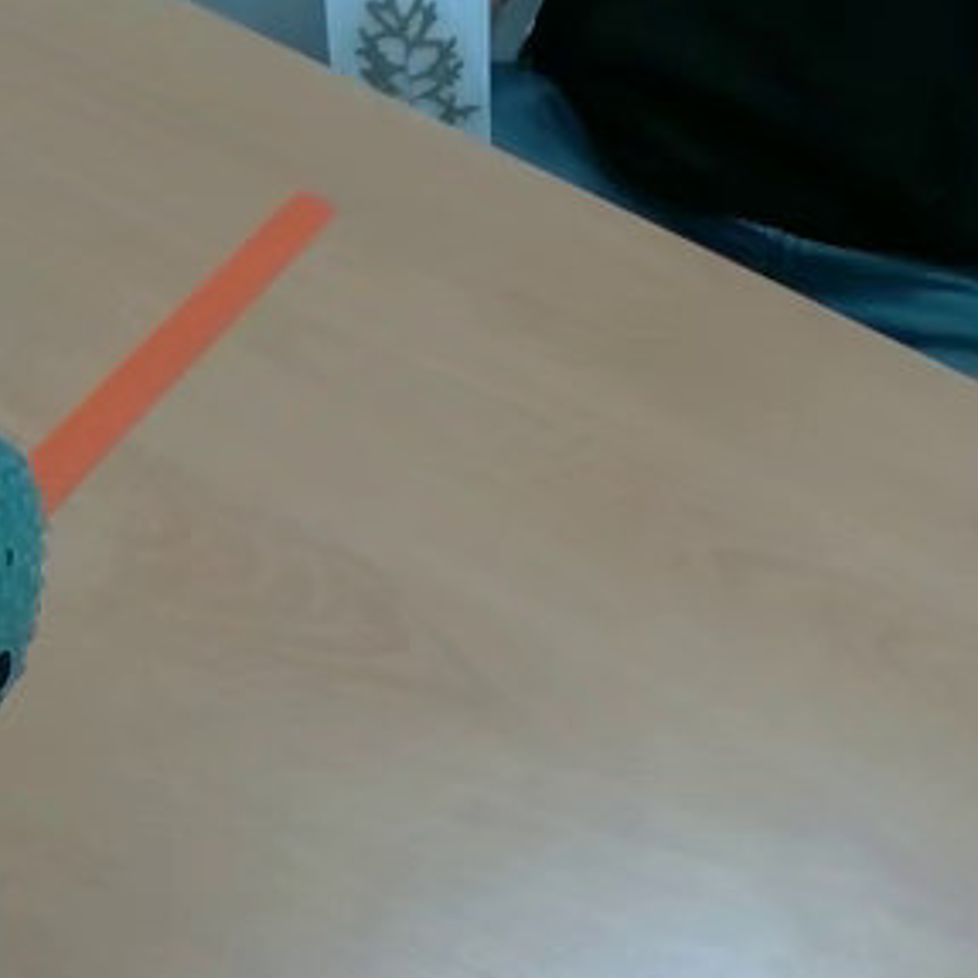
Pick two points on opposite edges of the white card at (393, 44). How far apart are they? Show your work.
Physical size ~ 9.7 cm
Edge pixels: (328, 44), (489, 44)
Apparent size = 489 - 328 = 161 px
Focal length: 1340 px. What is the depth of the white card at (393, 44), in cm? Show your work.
Distance from the camera = focal length * physical size / apparent size = 1340 * 9.7 / 161 = 80.7 cm
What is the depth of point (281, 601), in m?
0.45
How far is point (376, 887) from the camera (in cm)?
39.5
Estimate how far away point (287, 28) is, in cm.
113.3
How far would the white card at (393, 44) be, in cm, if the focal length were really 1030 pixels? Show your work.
Distance from the camera = focal length * physical size / apparent size = 1030 * 9.7 / 161 = 62.1 cm
